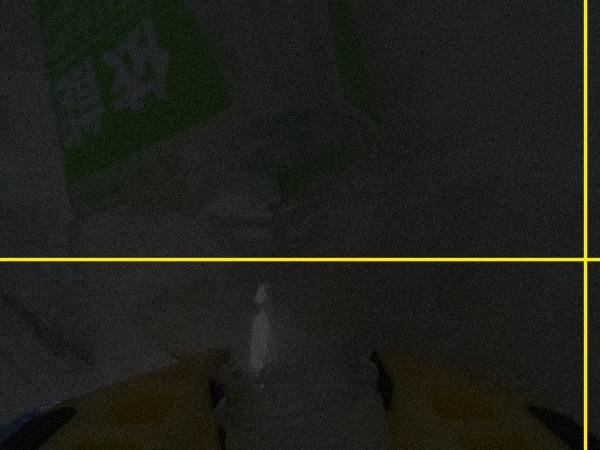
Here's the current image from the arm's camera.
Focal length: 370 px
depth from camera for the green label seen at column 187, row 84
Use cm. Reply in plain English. The picture puts the green label seen at column 187, row 84 at a depth of 5.2 centimetres.
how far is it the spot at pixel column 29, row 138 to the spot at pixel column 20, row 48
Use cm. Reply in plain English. The spot at pixel column 29, row 138 and the spot at pixel column 20, row 48 sit about 4.0 centimetres from each other.
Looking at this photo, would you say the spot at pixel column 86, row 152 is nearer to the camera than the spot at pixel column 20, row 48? yes
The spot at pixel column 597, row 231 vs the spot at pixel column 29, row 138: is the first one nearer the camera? yes
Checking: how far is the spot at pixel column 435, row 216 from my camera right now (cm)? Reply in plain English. Seen from the camera, the spot at pixel column 435, row 216 lies at a depth of 9.1 centimetres.
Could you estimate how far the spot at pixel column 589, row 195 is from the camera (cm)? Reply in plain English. Looking through the camera, the spot at pixel column 589, row 195 is about 7.9 centimetres away.
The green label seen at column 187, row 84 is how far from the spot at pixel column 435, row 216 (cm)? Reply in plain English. The segment joining the spot at pixel column 435, row 216 and the green label seen at column 187, row 84 has a length of 6.5 centimetres.
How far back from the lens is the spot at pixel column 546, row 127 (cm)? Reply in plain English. The z-distance from the camera to the spot at pixel column 546, row 127 is 8.2 centimetres.
